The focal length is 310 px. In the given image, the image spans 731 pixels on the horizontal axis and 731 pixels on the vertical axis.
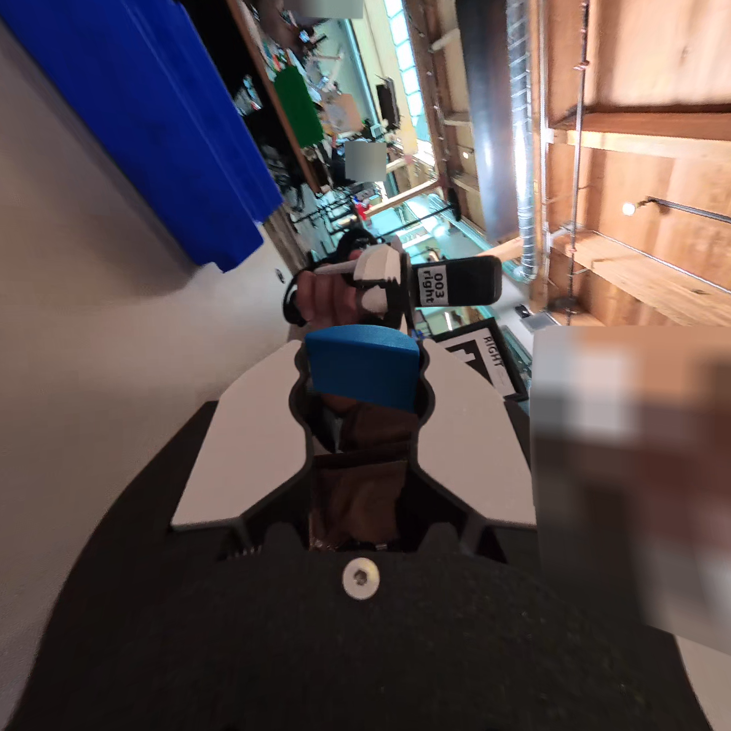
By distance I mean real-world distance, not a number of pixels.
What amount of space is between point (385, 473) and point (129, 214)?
0.450m

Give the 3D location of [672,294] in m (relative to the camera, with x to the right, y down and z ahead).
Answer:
(2.748, -0.631, 2.741)

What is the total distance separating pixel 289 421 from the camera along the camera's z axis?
84 mm

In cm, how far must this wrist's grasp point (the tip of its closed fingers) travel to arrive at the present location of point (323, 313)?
15.3

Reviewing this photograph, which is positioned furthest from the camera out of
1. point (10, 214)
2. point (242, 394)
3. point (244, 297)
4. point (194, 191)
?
point (244, 297)

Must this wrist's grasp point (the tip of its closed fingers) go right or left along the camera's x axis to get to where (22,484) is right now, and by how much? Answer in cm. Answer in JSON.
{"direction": "left", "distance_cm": 19.1}

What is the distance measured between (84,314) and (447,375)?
285mm

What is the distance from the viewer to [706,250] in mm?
2614

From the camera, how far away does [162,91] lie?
0.938 feet

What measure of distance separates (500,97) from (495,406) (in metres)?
4.722

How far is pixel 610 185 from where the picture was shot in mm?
3306

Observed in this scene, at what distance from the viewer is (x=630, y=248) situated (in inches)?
131.82

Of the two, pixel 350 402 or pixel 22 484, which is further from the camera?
pixel 350 402

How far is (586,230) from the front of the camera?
389.0 centimetres

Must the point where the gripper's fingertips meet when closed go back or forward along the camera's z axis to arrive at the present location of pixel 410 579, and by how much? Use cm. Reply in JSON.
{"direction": "back", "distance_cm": 9.4}

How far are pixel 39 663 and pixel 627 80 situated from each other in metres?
4.426

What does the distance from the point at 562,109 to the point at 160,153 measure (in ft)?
15.182

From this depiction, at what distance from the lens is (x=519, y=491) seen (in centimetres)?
6.7

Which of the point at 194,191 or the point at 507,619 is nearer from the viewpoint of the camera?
the point at 507,619

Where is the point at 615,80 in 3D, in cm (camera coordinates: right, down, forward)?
(231.5, -264.3, 284.0)

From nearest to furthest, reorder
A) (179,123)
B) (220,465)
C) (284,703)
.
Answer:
(284,703)
(220,465)
(179,123)

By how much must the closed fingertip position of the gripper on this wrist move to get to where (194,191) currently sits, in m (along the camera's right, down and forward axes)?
(-0.189, -0.184, 0.198)

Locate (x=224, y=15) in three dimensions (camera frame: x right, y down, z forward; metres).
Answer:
(-0.681, -1.689, 1.481)

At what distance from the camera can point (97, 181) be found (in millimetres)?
295

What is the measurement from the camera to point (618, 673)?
0.040 meters

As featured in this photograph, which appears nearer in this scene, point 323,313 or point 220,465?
point 220,465

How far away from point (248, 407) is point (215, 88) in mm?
558
